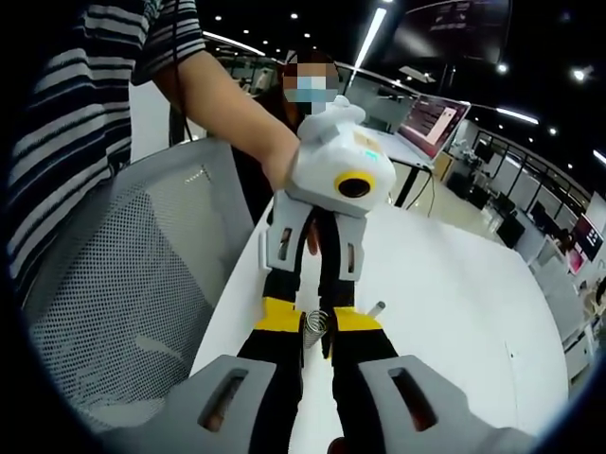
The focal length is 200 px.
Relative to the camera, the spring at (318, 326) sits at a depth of 11.4 cm.
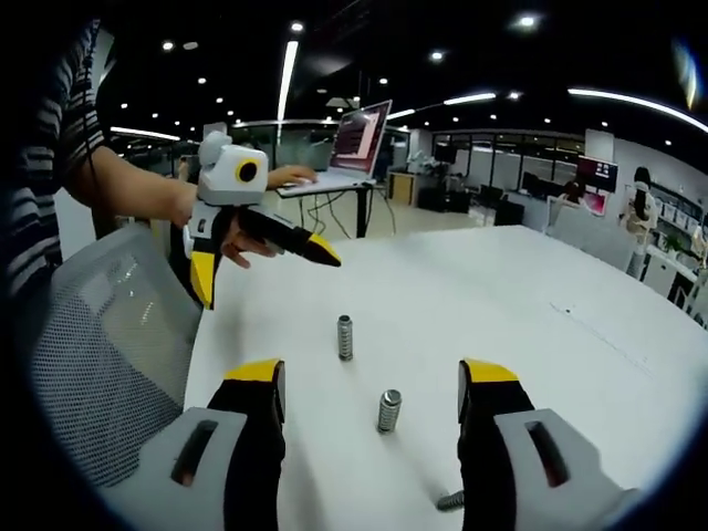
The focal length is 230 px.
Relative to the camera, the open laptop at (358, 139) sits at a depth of 67.1 cm.
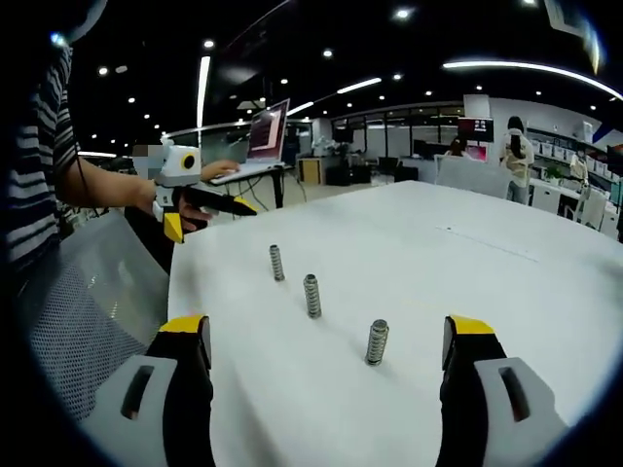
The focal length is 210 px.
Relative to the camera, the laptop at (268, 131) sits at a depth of 73.8 cm.
